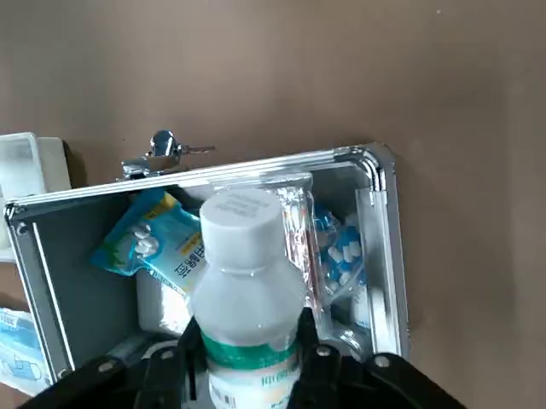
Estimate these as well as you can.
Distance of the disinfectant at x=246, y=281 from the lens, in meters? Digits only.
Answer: 0.111
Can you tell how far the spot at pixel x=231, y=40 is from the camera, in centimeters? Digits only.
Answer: 26.8
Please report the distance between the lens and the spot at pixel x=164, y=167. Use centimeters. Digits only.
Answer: 18.1
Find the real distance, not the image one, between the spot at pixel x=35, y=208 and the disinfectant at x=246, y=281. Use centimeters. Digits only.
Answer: 20.0
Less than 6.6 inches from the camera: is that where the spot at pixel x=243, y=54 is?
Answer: Nope
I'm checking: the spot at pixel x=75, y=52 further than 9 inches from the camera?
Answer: Yep
